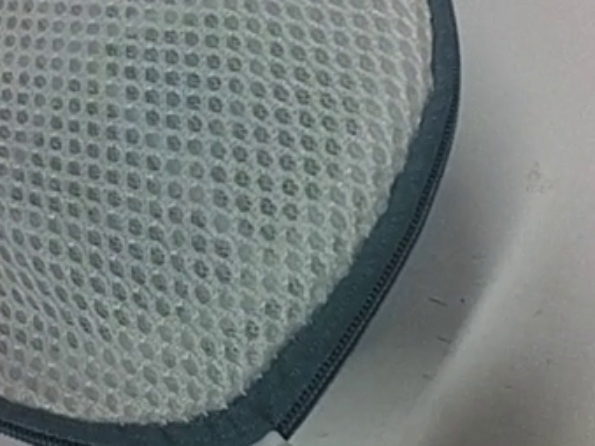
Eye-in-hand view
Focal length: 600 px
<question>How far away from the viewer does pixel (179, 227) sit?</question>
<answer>Roughly 11.7cm.</answer>
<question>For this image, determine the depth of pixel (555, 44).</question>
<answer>Roughly 34.8cm.</answer>
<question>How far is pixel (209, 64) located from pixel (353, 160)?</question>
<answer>Roughly 3.7cm.</answer>
